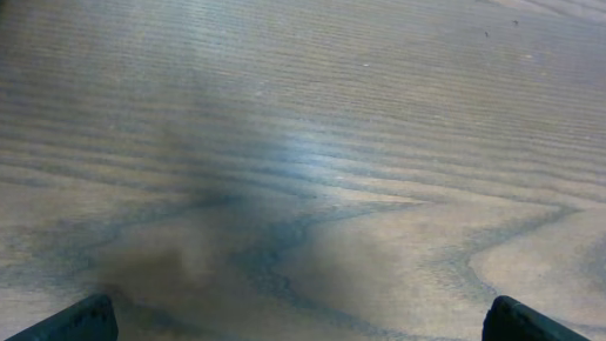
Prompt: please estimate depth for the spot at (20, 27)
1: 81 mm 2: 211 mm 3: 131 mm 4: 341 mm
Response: 2

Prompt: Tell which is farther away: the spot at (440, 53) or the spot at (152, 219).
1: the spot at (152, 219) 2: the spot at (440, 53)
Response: 2

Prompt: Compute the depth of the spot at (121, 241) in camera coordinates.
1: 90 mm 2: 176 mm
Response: 2

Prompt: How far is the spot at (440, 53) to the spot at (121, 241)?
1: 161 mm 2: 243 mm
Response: 2

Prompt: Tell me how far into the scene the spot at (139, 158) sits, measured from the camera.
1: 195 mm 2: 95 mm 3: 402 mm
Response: 1

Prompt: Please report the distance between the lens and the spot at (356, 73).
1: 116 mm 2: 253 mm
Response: 2

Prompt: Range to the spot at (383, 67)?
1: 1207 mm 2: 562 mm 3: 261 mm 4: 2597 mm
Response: 3

